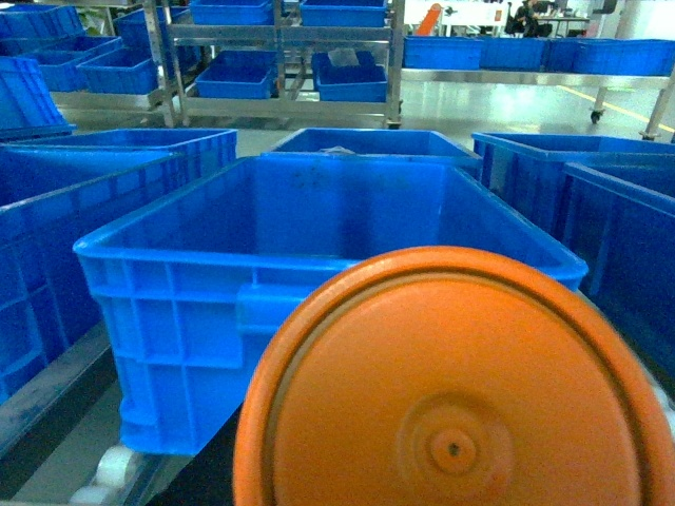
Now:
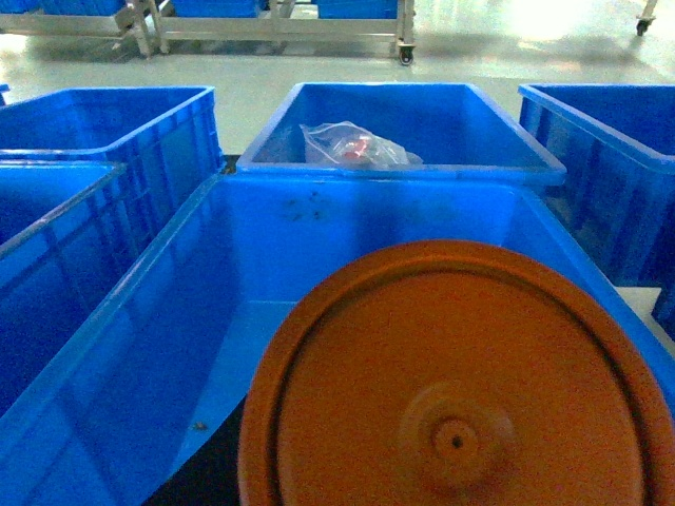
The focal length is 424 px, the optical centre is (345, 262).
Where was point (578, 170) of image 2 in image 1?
[508, 179]
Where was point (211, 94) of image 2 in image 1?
[235, 134]
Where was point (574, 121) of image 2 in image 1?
[503, 145]
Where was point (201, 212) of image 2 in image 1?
[239, 169]
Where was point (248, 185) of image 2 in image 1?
[268, 161]
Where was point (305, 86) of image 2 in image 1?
[307, 130]
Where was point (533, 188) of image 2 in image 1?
[461, 167]
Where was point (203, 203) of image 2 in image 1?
[239, 165]
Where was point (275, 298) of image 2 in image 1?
[281, 250]
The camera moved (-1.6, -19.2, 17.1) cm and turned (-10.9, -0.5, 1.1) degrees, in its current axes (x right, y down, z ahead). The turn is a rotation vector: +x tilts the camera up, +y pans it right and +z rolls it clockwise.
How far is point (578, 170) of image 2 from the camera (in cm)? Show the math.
Match in image 1: (508, 179)
Lens distortion: small
With the camera's turn undone = (508, 179) rotated by (10.9, 0.5, -1.1) degrees = (520, 87)
Disparity in y = 87 − 170 = -83 px
Pixels from centre = 87 − 262 = -175 px
Depth = (focal length × move down − pixels from centre × move ahead) / disparity = (424 × (-19.2) − (-175) × 17.1) / (-83) = (-8140.8 − (-2992.5)) / (-83) = -5148.3 / (-83) = 62.0 cm
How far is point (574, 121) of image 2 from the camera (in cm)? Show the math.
Match in image 1: (503, 145)
Lens distortion: small
With the camera's turn undone = (503, 145) rotated by (10.9, 0.5, -1.1) degrees = (516, 48)
Disparity in y = 48 − 121 = -73 px
Pixels from centre = 48 − 262 = -214 px
Depth = (focal length × move down − pixels from centre × move ahead) / disparity = (424 × (-19.2) − (-214) × 17.1) / (-73) = (-8140.8 − (-3659.4)) / (-73) = -4481.4 / (-73) = 61.4 cm
